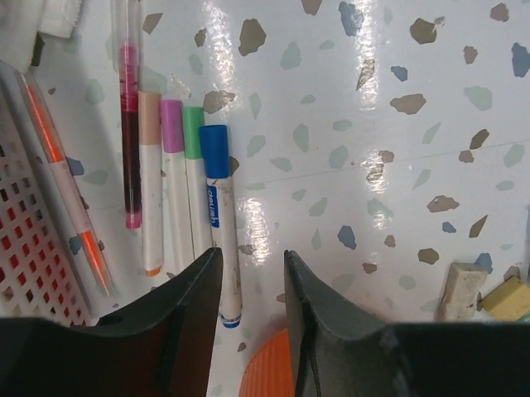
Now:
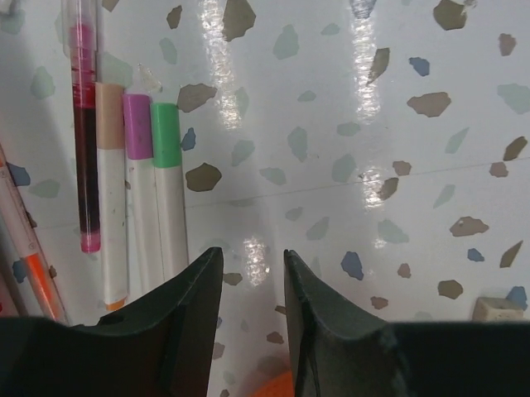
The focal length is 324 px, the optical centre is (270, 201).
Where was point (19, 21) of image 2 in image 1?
[77, 43]
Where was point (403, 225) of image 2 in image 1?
[388, 203]
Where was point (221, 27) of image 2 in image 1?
[238, 45]
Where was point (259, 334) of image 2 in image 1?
[270, 295]
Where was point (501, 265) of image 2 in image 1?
[470, 236]
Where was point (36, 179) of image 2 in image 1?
[88, 170]
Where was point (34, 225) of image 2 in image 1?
[87, 207]
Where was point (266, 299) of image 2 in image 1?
[276, 266]
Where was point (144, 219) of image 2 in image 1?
[177, 201]
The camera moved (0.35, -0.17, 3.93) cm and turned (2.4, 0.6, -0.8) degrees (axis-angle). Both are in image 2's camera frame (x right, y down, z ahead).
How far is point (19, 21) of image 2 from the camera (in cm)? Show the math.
Same point in image 1: (77, 43)
Lens distortion: small
Corrected for the turn = (77, 43) rotated by (-2.4, -0.6, 0.8) degrees = (78, 56)
Parallax in x = 78 − 19 = 59 px
Pixels from centre = 78 − 270 = -192 px
Depth = (focal length × move right − pixels from centre × move ahead) ÷ parallax = (324 × 0.35 − (-192) × 3.93) ÷ 59 = (113.4 − (-754.56)) ÷ 59 = 867.96 ÷ 59 = 14.7 cm
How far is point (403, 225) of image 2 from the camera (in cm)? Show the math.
Same point in image 1: (388, 203)
Lens distortion: small
Corrected for the turn = (388, 203) rotated by (-2.4, -0.6, 0.8) degrees = (384, 218)
Parallax in x = 384 − 403 = -19 px
Pixels from centre = 384 − 270 = 114 px
Depth = (focal length × move right − pixels from centre × move ahead) ÷ parallax = (324 × 0.35 − 114 × 3.93) ÷ (-19) = (113.4 − 448.02) ÷ (-19) = -334.62 ÷ (-19) = 17.6 cm
